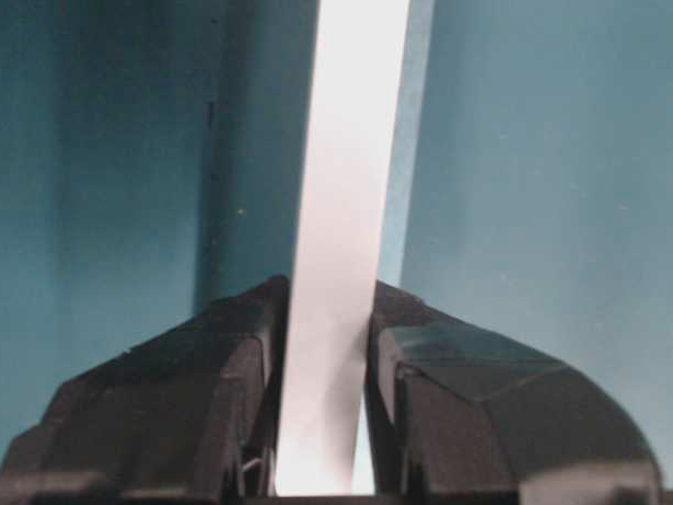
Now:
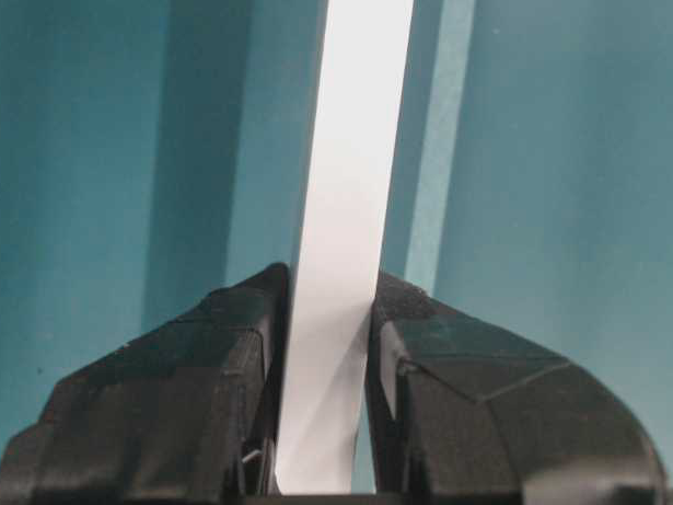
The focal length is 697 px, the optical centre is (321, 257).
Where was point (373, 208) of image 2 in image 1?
moved
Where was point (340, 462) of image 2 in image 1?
moved
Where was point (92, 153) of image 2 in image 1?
out of view
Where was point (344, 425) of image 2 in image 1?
moved
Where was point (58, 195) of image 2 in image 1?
out of view
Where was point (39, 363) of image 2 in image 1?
out of view
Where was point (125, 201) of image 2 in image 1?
out of view
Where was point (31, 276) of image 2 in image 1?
out of view
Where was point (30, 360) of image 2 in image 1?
out of view
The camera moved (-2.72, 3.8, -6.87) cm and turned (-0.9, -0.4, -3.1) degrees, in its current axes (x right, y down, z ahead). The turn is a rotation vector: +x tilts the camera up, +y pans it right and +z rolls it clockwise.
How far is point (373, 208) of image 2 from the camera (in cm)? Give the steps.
Same point in image 1: it moved, so can't triangulate
Estimated depth ≈ 11.8 cm
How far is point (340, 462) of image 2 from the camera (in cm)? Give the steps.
Same point in image 1: it moved, so can't triangulate
Estimated depth ≈ 12.7 cm
